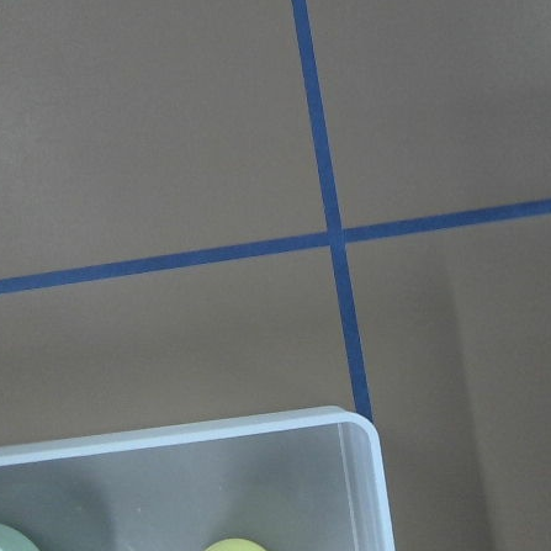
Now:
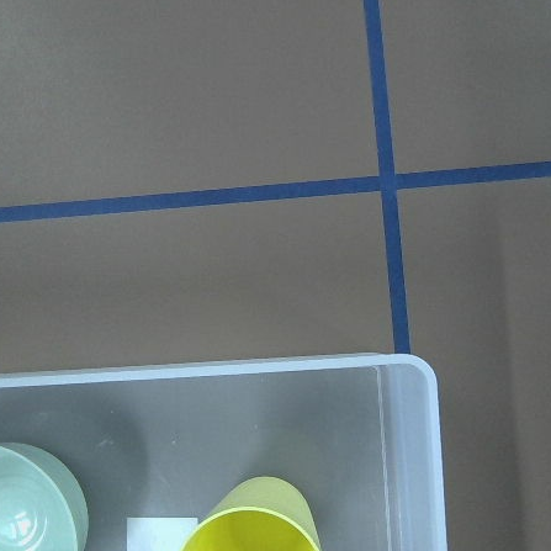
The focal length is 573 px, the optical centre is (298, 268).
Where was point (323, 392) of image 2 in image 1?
[286, 449]
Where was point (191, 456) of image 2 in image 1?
[158, 524]
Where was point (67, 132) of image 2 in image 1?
[21, 208]
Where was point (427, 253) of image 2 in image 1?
[379, 303]
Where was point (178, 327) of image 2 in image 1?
[138, 393]
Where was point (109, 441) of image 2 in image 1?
[74, 514]
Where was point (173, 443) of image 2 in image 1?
[139, 511]
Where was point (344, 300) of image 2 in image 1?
[301, 355]
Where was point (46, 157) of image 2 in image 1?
[2, 233]
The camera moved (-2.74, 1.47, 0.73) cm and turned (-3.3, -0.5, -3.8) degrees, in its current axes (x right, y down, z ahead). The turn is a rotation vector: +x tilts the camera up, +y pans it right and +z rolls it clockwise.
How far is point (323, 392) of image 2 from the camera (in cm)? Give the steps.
Same point in image 1: (286, 449)
Lens distortion: small
Without the rotation = (286, 449) rotated by (3.3, 0.5, 3.8) degrees = (280, 412)
Shift in x = 280 − 323 = -43 px
Pixels from centre = 280 − 298 = -18 px
Depth = (focal length × move right − pixels from centre × move ahead) / shift = (573 × (-2.74) − (-18) × 0.73) / (-43) = (-1570.02 − (-13.14)) / (-43) = -1556.88 / (-43) = 36.2 cm
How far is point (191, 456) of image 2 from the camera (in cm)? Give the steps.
Same point in image 1: (158, 524)
Lens distortion: small
Without the rotation = (158, 524) rotated by (3.3, 0.5, 3.8) degrees = (151, 476)
Shift in x = 151 − 191 = -40 px
Pixels from centre = 151 − 298 = -147 px
Depth = (focal length × move right − pixels from centre × move ahead) / shift = (573 × (-2.74) − (-147) × 0.73) / (-40) = (-1570.02 − (-107.31)) / (-40) = -1462.71 / (-40) = 36.6 cm
